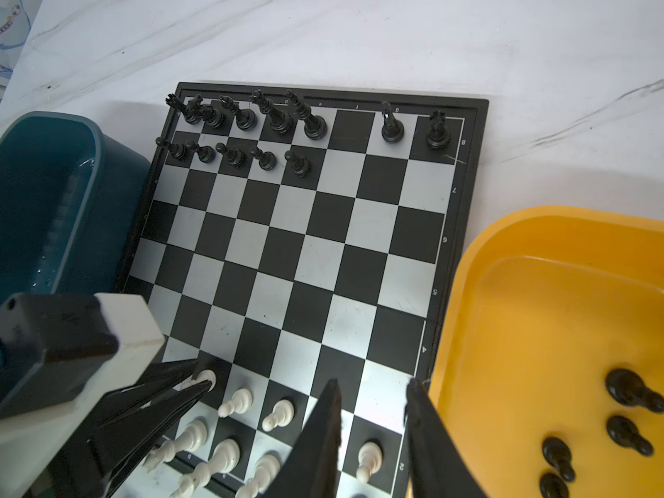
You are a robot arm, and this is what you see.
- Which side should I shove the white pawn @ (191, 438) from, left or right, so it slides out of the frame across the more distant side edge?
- left
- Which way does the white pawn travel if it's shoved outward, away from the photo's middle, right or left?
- left
